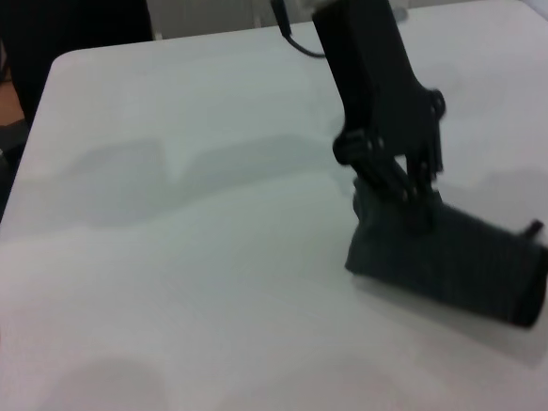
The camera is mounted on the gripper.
point (267,123) depth: 54.5 cm.
depth excess of point (522,17) over point (149,362): 32.1 cm.
lens-to-point (208,134) distance: 53.7 cm.
point (130,100) distance to camera: 59.1 cm.
